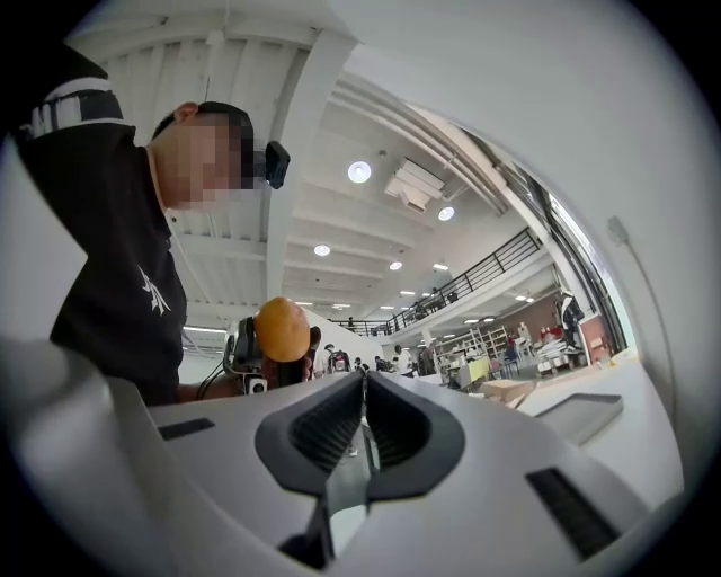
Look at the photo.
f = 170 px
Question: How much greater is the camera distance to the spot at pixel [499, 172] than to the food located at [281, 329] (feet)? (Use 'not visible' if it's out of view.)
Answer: 9.0

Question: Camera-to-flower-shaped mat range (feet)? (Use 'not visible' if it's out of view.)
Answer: not visible

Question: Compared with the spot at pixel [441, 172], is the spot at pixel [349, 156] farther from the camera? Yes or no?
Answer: No.

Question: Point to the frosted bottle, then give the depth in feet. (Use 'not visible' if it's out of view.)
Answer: not visible

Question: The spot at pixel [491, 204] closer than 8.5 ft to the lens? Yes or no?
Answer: No.

